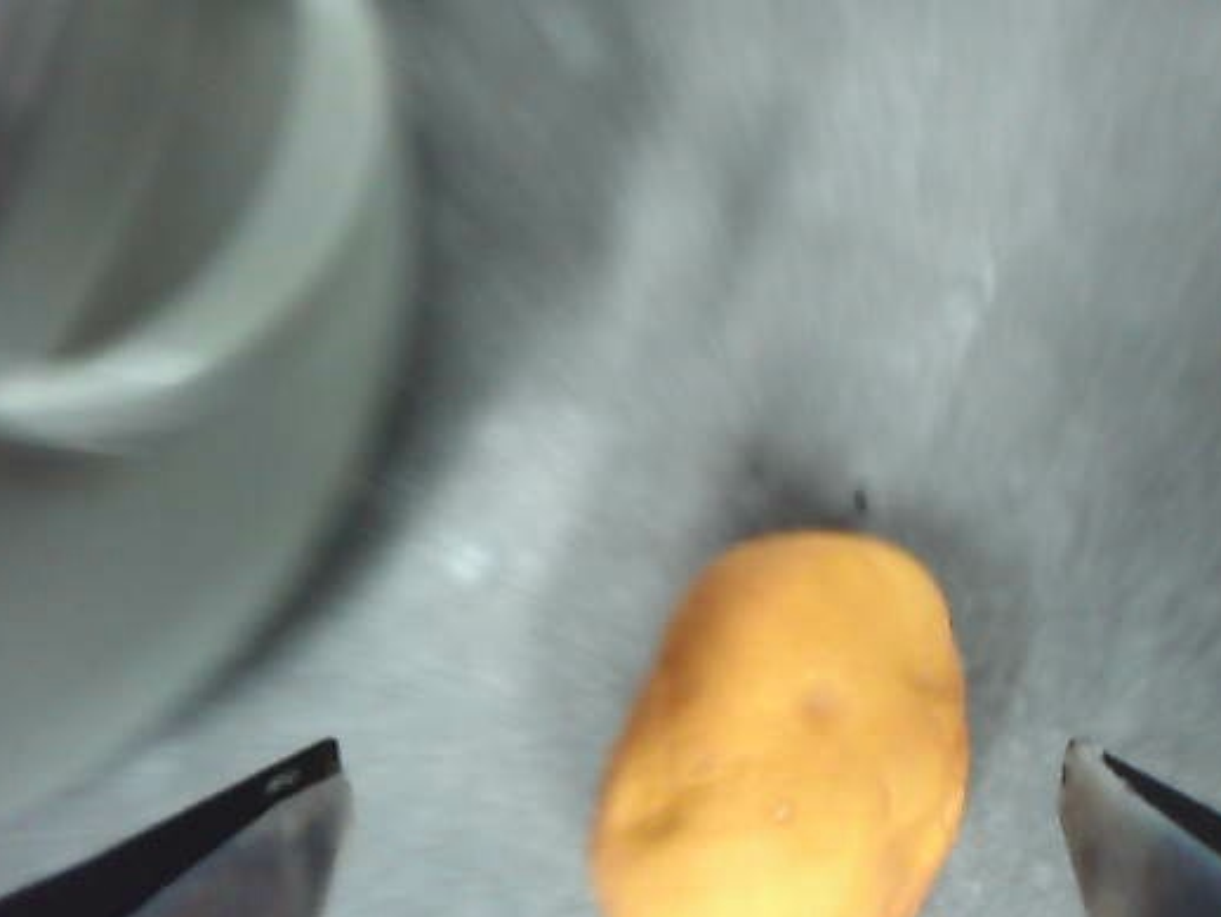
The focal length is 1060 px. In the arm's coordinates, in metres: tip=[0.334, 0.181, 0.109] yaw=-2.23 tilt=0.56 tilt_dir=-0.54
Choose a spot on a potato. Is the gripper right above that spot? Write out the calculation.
Potato: at (786, 776)
Spot straight below the gripper: (724, 767)
Offset right in the picture: about 0.010 m
Offset up in the picture: about -0.001 m
Picture right, in the arm's axes = (cos(yaw), sin(yaw)) = (cos(-2.23), sin(-2.23)) = (-0.612, -0.790)
Picture up, in the arm's axes = (-sin(yaw), cos(yaw)) = (0.790, -0.612)
Move = offset right * picture right + offset up * picture up = 0.010 * (-0.612, -0.790) + (-0.001) * (0.790, -0.612) = (-0.007, -0.007) m
New position = tip + move = (0.334, 0.181) + (-0.007, -0.007) = (0.327, 0.174) m
Length of the move = sqrt((-0.007)^2 + (-0.007)^2) = 0.010 m
Lined up (within 0.02 m)? 0.010 < 0.02, so yes
